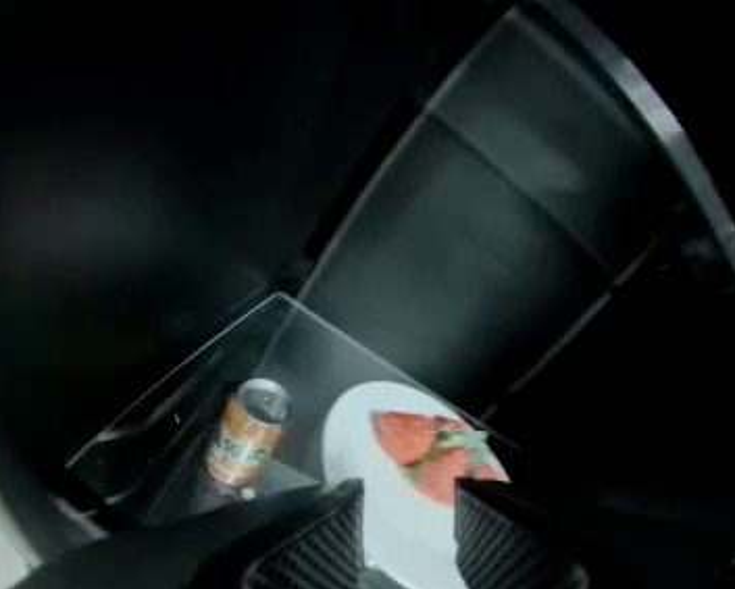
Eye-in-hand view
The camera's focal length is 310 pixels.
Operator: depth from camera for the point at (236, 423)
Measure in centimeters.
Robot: 26.1
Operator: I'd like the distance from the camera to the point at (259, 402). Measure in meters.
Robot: 0.277
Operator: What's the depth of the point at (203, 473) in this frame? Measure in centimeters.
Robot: 28.1
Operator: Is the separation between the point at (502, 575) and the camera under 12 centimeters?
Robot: Yes.
